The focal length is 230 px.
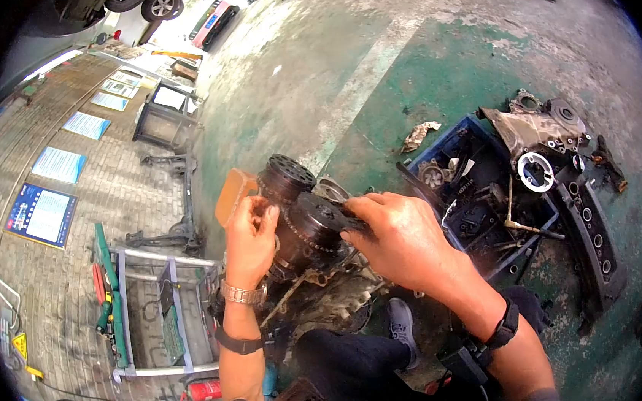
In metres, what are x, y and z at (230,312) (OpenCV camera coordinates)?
(-0.122, 0.147, 0.269)

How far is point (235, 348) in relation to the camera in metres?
0.264

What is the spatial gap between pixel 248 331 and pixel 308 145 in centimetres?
106.0

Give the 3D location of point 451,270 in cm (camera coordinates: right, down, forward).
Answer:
(12.1, 6.4, 18.5)

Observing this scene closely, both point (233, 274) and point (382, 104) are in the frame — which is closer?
point (233, 274)

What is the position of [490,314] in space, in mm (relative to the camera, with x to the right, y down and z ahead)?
(166, 109, 163)

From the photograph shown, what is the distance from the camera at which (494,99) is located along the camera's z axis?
0.631 meters

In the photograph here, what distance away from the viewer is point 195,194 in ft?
7.209

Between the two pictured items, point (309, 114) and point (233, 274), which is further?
point (309, 114)

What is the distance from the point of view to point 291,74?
157.2 cm

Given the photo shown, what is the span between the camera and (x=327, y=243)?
0.293 metres

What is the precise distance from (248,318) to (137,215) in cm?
201.2

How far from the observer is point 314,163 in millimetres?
1159

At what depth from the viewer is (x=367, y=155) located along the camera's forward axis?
3.139 feet

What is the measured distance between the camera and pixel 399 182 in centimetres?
81.6

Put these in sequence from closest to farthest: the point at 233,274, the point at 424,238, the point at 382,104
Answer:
1. the point at 424,238
2. the point at 233,274
3. the point at 382,104

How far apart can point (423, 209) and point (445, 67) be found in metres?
0.959

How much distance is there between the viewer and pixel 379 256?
0.210 m

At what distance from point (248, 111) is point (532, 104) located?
6.316ft

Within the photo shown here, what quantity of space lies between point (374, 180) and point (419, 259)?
731mm

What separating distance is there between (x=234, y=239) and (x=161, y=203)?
7.434 ft

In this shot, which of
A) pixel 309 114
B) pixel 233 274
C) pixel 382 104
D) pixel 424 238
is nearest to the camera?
pixel 424 238
